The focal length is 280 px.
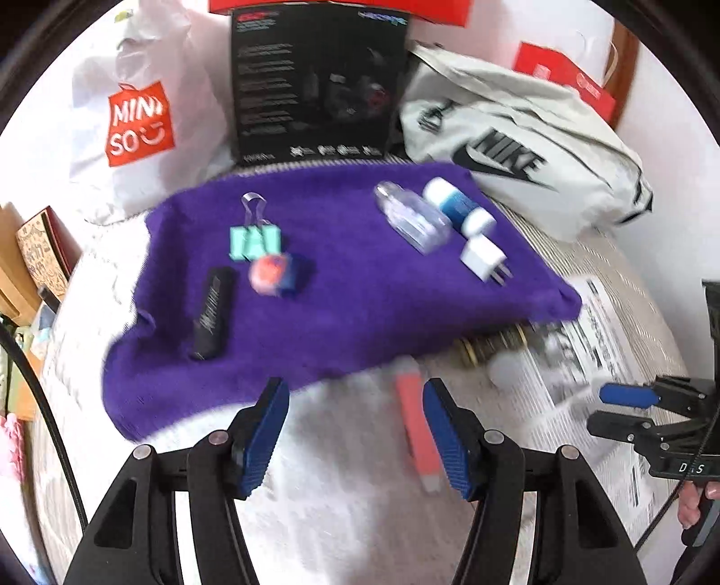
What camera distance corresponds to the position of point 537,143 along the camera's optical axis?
241 millimetres

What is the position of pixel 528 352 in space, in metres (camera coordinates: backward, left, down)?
(-0.200, -0.146, 0.034)

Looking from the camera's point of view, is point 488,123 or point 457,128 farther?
point 457,128

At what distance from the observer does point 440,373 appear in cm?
18.4

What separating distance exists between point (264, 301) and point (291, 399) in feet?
0.25

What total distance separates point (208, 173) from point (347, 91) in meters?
0.20

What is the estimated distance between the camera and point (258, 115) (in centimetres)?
26.6

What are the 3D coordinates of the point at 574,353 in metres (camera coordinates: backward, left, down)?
(-0.201, -0.208, 0.039)

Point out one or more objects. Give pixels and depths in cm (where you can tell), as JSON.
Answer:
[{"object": "white charger", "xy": [484, 258], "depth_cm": 21.6}, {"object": "small red-and-blue jar", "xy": [276, 275], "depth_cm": 19.0}, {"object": "purple towel", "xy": [360, 288], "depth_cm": 21.3}, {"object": "black stick", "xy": [213, 313], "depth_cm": 17.6}, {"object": "black headset box", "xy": [315, 86], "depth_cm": 24.9}, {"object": "Miniso bag", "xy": [135, 122]}]

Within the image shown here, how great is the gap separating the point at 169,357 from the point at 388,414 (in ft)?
0.49

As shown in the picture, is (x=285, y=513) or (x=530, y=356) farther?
(x=530, y=356)

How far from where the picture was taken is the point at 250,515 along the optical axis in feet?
0.39

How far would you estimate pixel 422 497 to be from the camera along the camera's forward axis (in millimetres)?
135

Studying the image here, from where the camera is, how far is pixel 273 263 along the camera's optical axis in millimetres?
194

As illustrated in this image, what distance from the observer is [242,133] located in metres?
0.28

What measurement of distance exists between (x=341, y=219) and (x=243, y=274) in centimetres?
11.0

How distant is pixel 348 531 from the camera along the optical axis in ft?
0.39
